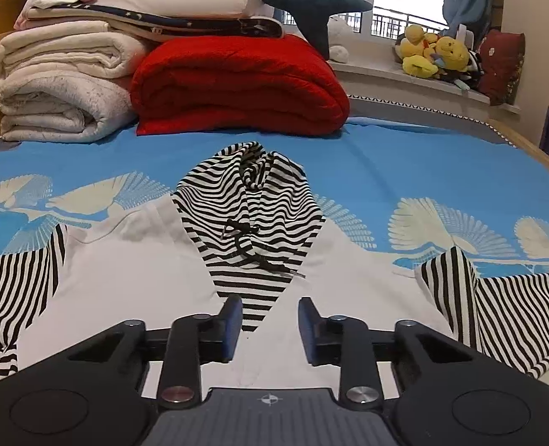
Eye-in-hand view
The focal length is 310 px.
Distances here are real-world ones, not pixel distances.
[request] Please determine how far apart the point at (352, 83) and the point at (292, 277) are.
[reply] 1081 mm.
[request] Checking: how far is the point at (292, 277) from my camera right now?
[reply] 398 mm.
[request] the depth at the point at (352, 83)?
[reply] 1204 mm.
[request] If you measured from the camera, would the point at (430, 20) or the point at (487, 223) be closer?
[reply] The point at (487, 223).
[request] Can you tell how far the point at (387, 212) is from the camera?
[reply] 542 mm.
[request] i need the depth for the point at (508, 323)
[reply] 331 mm.
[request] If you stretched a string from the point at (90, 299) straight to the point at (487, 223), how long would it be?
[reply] 693 mm.
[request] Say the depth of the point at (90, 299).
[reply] 336 mm.
